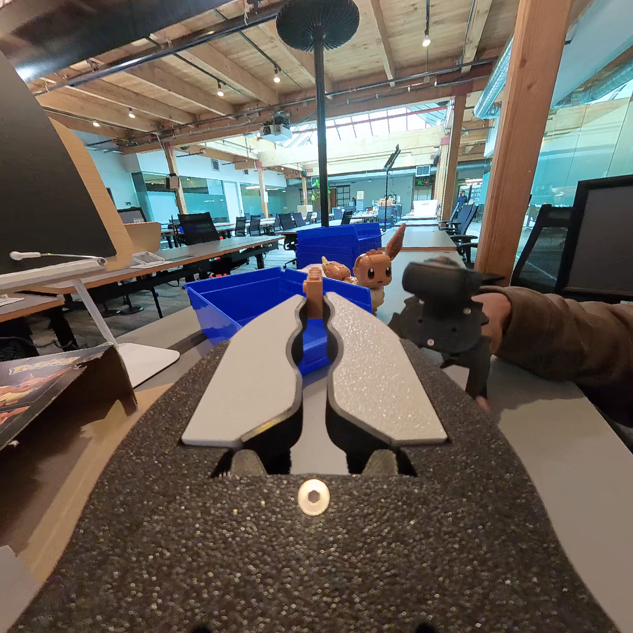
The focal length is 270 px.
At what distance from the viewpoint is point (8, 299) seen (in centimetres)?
132.7

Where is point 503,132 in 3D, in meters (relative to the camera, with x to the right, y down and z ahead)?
(0.971, -0.958, 1.379)

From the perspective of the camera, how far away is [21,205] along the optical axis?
0.354m

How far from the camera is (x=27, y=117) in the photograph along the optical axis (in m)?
0.380

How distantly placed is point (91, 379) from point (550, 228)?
6.231ft

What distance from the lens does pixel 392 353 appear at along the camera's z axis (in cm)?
9.0

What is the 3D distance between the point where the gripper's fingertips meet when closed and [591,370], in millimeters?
375

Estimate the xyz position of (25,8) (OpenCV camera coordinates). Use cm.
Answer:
(-261.8, -276.9, 239.0)

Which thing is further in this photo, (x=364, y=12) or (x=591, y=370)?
(x=364, y=12)

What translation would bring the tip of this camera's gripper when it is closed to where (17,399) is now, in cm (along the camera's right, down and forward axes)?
(-26.0, 8.1, 8.7)

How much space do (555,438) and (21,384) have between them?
20.41 inches

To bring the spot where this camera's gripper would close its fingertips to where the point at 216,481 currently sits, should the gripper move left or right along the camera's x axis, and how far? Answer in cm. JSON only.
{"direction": "left", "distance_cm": 1.9}

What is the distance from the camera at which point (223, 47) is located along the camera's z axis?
12.906 feet

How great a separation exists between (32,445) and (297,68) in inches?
236.25

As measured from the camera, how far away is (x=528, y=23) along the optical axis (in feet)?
4.048

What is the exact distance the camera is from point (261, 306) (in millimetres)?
606

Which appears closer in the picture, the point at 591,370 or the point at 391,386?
the point at 391,386

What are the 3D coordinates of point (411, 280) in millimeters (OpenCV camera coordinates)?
(69, -26, 191)

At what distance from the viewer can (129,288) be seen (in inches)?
66.74

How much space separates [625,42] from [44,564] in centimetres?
492.0

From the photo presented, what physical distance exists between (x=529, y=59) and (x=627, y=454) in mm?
1850

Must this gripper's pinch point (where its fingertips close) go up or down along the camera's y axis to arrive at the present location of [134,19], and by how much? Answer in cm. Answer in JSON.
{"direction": "up", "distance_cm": 230.9}

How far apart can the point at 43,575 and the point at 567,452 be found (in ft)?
1.386

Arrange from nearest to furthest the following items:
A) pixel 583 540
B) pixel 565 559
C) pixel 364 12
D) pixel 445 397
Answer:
pixel 565 559, pixel 445 397, pixel 583 540, pixel 364 12

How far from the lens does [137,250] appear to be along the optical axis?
5.977 feet

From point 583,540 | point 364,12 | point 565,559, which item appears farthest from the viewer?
point 364,12

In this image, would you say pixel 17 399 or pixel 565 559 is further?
pixel 17 399
